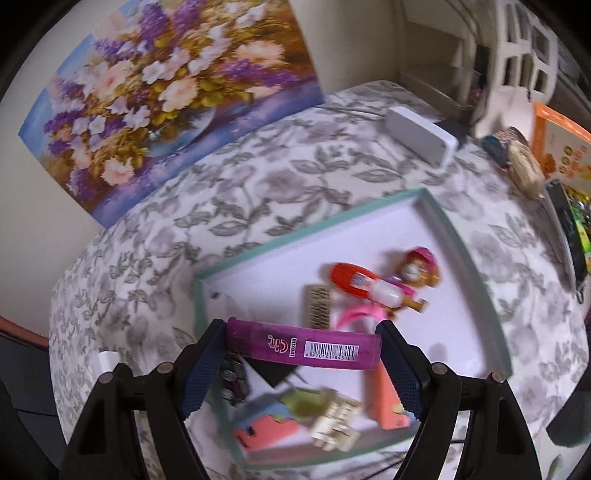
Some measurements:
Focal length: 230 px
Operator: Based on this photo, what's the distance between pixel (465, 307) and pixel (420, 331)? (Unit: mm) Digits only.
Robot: 60
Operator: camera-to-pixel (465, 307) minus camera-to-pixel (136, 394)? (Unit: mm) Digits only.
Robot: 135
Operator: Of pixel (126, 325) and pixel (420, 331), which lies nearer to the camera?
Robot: pixel (420, 331)
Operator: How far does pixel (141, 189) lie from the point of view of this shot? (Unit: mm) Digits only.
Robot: 389
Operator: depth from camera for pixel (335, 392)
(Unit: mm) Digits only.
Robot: 193
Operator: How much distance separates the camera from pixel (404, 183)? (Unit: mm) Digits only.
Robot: 265
